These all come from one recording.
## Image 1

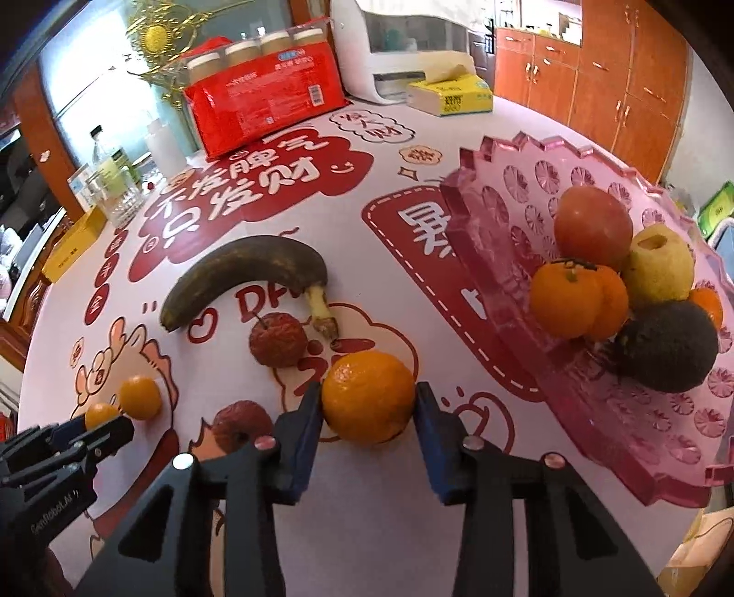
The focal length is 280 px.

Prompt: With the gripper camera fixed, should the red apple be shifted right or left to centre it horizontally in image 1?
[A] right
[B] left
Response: B

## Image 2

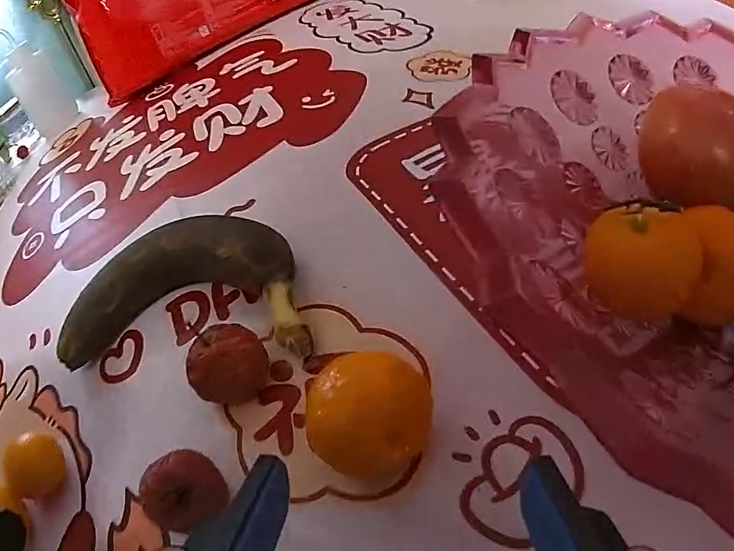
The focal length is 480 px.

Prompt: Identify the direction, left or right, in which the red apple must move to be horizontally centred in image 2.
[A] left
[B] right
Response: A

